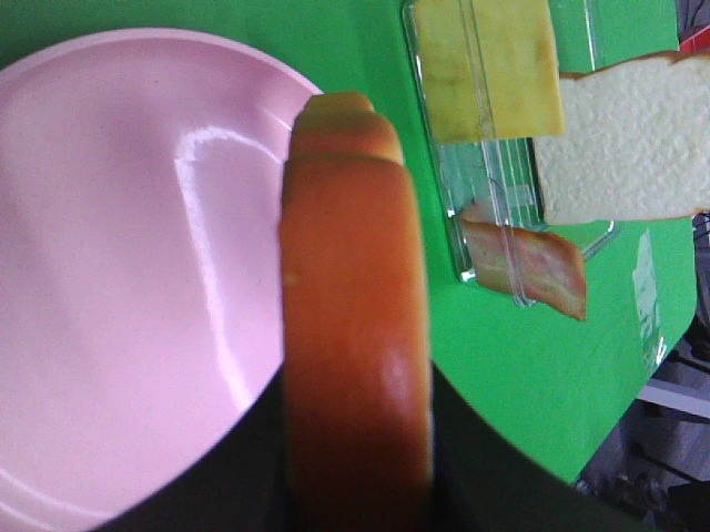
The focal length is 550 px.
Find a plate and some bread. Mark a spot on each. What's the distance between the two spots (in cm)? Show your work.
Plate: pixel (144, 137), depth ≈ 21.5 cm
Bread: pixel (356, 309), depth ≈ 6.5 cm
Offset in the image plane ≈ 9.5 cm
Depth offset = 21.5 - 6.5 = 15.0 cm
Straight-line distance = √(offset in the image plane² + depth offset²) = √(9.5² + 15.0²) = 17.8 cm
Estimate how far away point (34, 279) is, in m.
0.189
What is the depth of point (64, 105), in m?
0.194
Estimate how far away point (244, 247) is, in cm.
23.9
